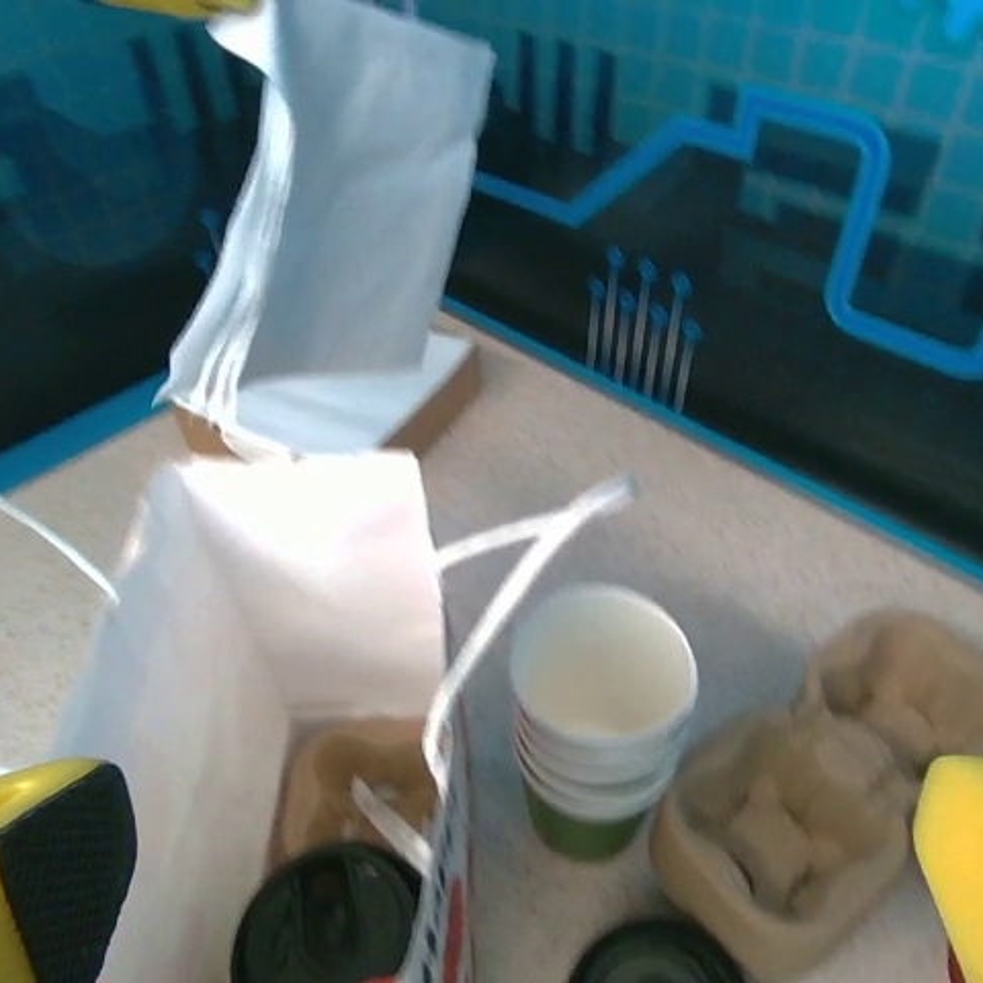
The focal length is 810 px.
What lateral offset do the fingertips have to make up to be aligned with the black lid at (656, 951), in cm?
right by 7.1 centimeters
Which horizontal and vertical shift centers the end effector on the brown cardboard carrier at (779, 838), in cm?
right by 14.2 centimeters / down by 27.7 centimeters
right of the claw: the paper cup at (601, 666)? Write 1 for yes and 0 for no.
1
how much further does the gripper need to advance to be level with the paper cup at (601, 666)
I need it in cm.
about 25.1 centimeters
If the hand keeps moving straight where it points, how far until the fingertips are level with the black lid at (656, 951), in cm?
about 18.5 centimeters
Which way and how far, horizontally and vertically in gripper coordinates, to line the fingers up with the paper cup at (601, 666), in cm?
right by 4.4 centimeters / down by 17.7 centimeters
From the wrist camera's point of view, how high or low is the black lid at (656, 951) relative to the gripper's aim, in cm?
down by 30.1 centimeters
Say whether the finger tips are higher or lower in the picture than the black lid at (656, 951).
higher
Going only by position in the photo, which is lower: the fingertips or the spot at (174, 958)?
the spot at (174, 958)
